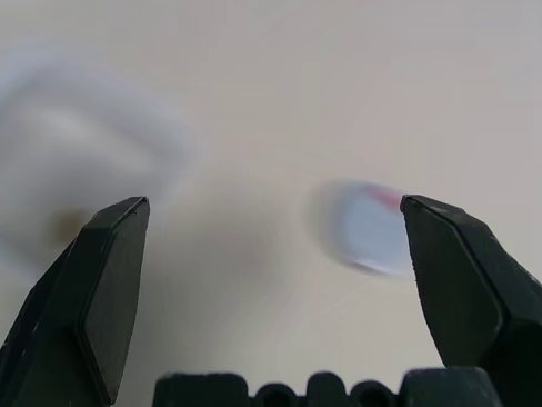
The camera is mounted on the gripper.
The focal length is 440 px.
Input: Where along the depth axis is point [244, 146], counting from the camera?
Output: Looks like 10 in.
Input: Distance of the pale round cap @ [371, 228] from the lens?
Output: 9 in from the camera.
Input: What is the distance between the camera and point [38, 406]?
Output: Depth: 3 in.
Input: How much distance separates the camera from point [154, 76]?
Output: Estimated at 10 in.
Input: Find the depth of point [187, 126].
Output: About 10 in from the camera.
